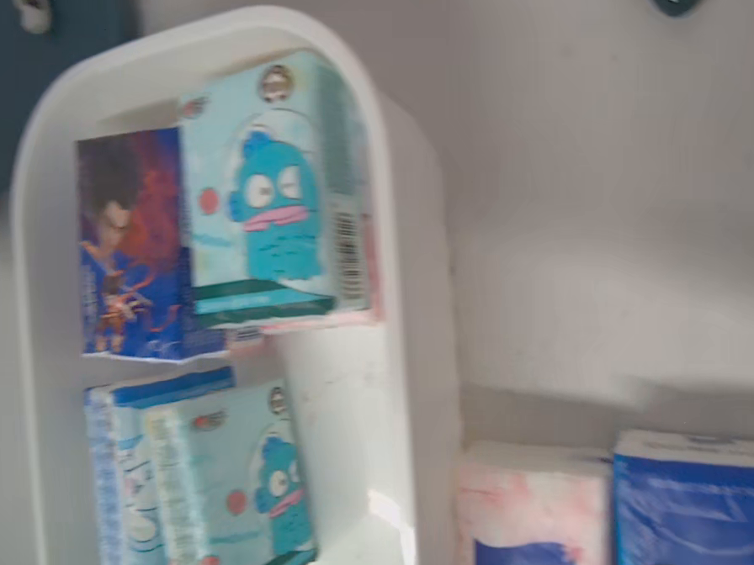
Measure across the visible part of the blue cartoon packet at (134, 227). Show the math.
Real size ≈ 7.4 cm
Edges: (119, 135), (156, 359)
Size in pixels = √((156 − 119)² + (359 − 135)²) = 227 px
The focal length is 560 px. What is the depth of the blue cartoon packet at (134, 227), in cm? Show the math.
Distance from the camera = focal length × real size / size in pixels = 560 × 7.4 / 227 = 18.3 cm
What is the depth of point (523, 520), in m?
0.172
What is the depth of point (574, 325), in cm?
19.0
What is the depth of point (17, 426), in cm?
32.5
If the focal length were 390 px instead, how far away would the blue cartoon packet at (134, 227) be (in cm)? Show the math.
Distance from the camera = focal length × real size / size in pixels = 390 × 7.4 / 227 = 12.7 cm
